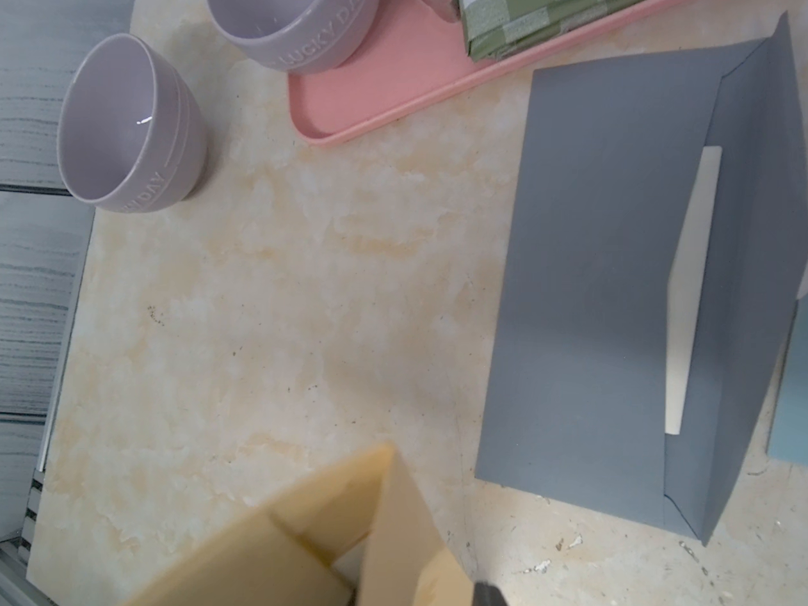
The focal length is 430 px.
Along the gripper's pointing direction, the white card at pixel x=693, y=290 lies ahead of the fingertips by 5.4 inches.
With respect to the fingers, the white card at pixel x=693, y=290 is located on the right.
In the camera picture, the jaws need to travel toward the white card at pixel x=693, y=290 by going up.
